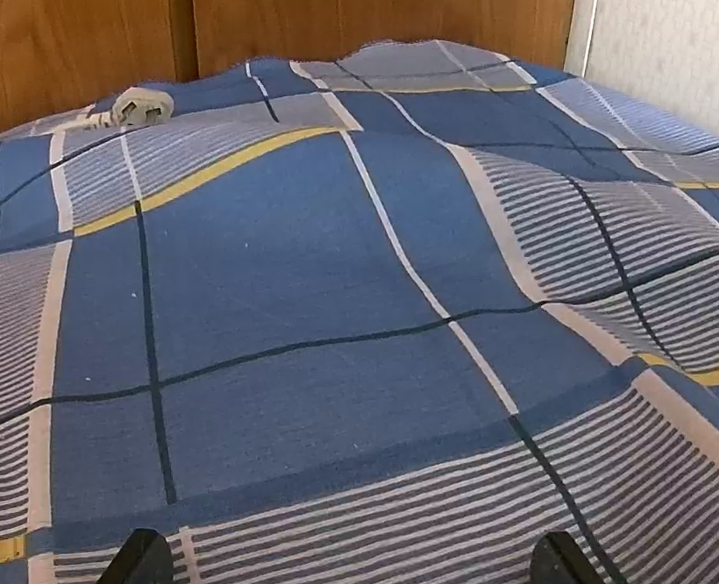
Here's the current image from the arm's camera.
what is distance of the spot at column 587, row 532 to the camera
11.0 centimetres
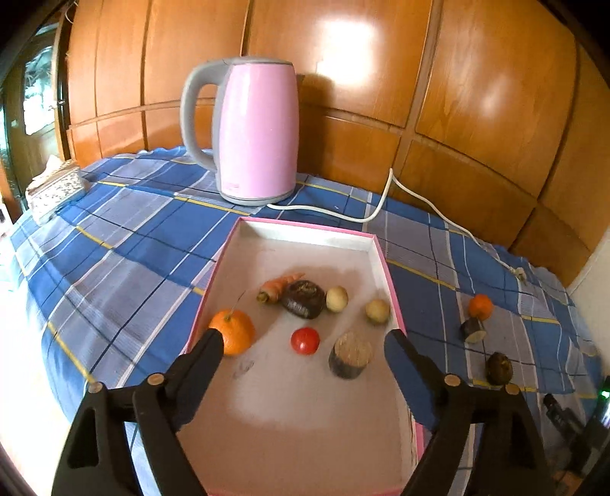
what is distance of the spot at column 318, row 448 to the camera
13.8 centimetres
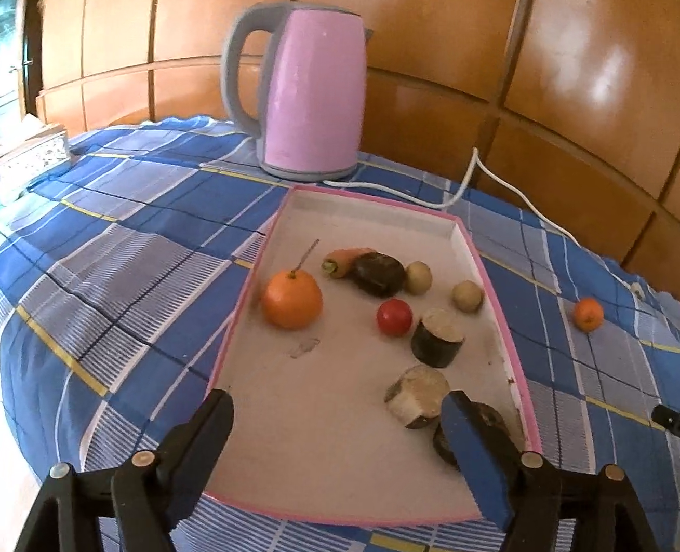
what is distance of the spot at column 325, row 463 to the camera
14.4 centimetres
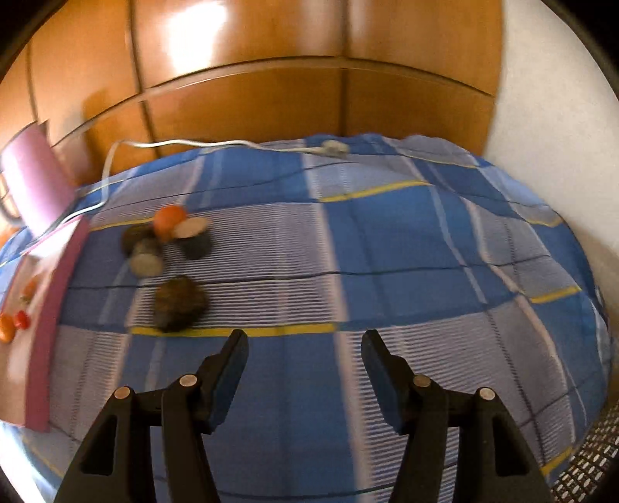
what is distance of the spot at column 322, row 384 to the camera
12.6 centimetres
